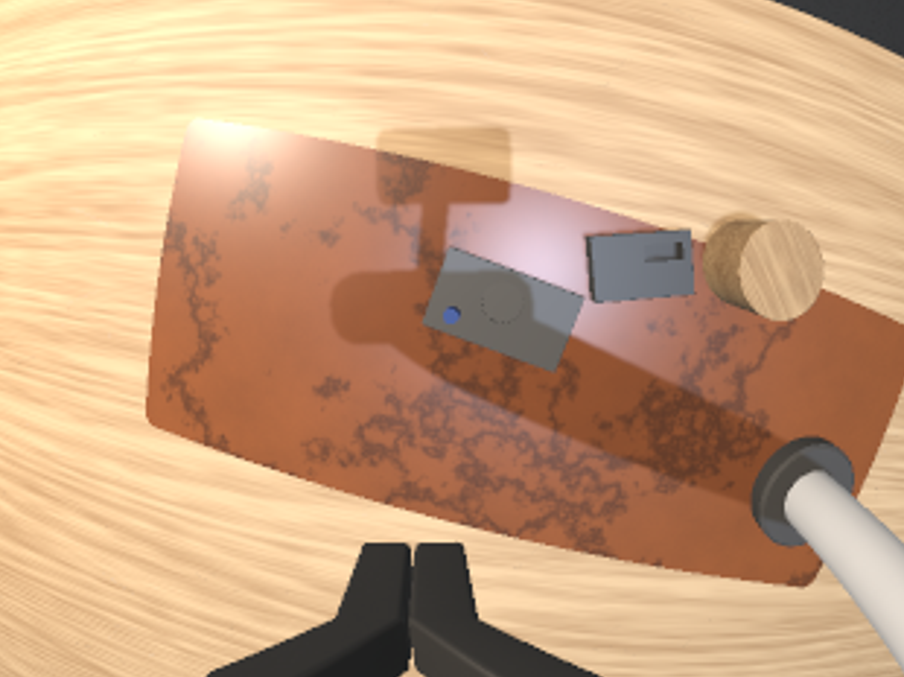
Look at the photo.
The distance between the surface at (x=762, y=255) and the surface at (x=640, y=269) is 78 mm.
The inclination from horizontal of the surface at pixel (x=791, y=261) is 0°.
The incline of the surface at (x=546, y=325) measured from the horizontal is 0°.
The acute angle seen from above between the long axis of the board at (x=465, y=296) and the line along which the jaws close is 21°.
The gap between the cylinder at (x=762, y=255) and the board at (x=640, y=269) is 14 mm.
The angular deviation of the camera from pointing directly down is 12°.
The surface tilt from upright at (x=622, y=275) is 90°.
